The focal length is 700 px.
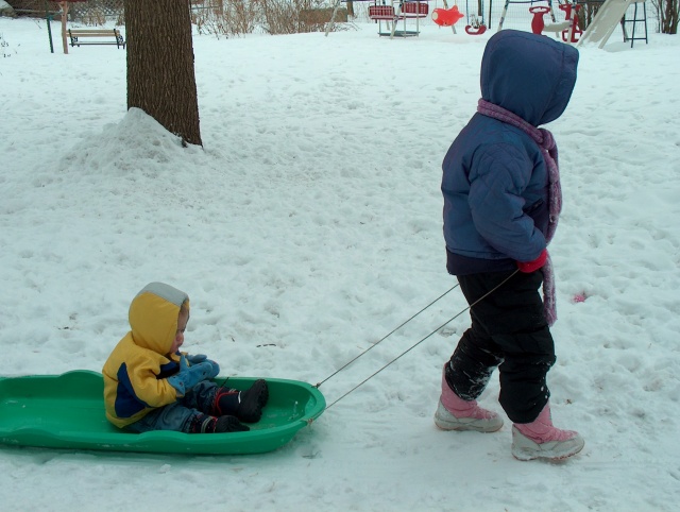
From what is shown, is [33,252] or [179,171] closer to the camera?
[33,252]

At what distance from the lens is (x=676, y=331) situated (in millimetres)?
3723

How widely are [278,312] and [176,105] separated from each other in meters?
3.03

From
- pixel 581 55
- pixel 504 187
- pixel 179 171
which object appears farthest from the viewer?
pixel 581 55

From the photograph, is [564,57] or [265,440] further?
[265,440]

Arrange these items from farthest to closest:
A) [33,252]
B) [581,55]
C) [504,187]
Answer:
[581,55] → [33,252] → [504,187]

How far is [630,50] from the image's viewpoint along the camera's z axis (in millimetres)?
12555

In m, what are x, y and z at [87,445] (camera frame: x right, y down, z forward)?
(-1.08, 0.81, 3.01)

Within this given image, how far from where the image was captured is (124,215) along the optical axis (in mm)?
5484

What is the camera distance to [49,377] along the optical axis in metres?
3.53

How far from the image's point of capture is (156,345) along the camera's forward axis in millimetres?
3092

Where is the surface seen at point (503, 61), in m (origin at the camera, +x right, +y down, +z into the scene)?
(0.57, -0.69, 2.47)

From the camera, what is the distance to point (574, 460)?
2830 millimetres

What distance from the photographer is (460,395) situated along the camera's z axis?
3.03 meters

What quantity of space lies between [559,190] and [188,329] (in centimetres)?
231

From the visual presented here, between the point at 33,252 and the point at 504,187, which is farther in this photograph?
the point at 33,252

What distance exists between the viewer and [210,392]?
3.30m

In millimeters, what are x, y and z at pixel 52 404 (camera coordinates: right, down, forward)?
(-1439, 742, 3514)

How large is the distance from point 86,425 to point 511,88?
2482 millimetres

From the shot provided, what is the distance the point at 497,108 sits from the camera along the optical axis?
256 centimetres

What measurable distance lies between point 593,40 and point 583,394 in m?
12.0

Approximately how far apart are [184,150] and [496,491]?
4.67 metres

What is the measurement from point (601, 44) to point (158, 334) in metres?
12.1
